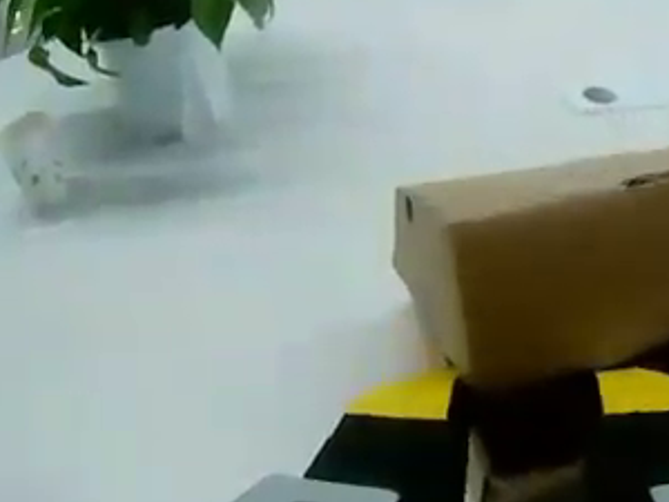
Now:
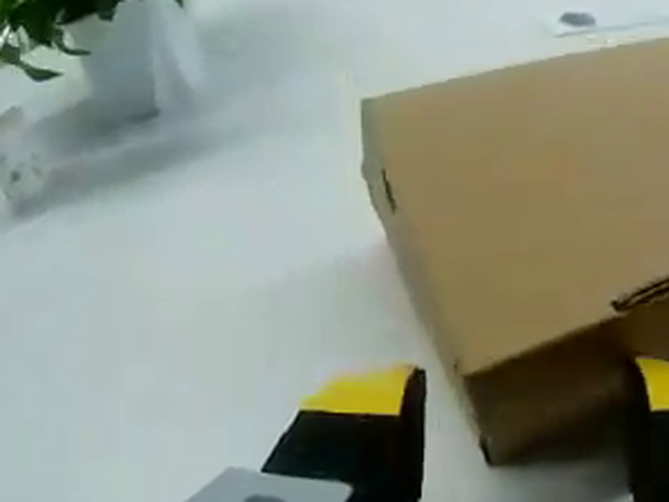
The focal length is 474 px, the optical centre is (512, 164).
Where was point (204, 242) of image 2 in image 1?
[228, 283]
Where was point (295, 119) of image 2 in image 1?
[322, 170]
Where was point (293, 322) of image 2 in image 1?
[314, 375]
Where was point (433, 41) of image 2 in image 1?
[460, 103]
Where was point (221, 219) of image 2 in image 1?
[246, 263]
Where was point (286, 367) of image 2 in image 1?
[306, 416]
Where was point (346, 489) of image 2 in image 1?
on the gripper
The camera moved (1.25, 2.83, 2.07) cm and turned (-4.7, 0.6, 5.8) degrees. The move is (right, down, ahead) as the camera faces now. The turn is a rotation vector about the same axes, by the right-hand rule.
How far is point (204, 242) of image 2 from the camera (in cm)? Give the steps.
In image 1: (228, 283)
Lens distortion: too large to triangulate
Depth ≈ 26.2 cm
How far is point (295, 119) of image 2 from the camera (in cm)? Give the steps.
In image 1: (322, 170)
Lens distortion: too large to triangulate
Depth ≈ 36.7 cm
